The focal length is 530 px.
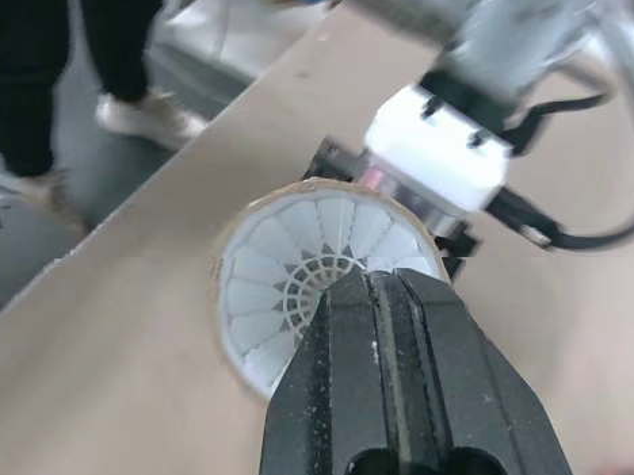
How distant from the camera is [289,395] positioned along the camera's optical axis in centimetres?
6.5

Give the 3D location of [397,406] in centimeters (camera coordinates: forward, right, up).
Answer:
(6.1, 0.9, -2.0)

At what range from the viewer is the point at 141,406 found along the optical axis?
247 mm

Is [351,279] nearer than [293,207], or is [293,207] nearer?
[351,279]

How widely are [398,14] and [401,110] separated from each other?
81mm

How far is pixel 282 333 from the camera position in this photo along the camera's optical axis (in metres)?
0.13

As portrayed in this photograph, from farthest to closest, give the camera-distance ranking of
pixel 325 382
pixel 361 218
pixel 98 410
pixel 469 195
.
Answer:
pixel 98 410 > pixel 469 195 > pixel 361 218 > pixel 325 382

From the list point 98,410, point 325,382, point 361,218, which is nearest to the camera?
point 325,382

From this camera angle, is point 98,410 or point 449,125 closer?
point 449,125

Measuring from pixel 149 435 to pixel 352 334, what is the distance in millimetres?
204

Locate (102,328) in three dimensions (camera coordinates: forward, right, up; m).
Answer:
(0.264, -0.106, -0.045)

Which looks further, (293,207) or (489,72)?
(489,72)

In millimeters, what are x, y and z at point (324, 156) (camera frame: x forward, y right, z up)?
(226, 3, 35)

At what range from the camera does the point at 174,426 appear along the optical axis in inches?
9.66

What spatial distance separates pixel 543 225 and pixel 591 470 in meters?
0.16

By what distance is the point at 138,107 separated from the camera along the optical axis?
128.5 centimetres

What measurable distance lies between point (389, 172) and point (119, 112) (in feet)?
4.04

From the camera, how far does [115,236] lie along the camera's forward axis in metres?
0.29

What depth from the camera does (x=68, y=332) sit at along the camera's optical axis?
0.852ft

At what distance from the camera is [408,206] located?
18.5 cm

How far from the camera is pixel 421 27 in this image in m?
0.24

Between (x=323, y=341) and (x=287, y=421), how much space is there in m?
0.01

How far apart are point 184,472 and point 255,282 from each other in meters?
0.15
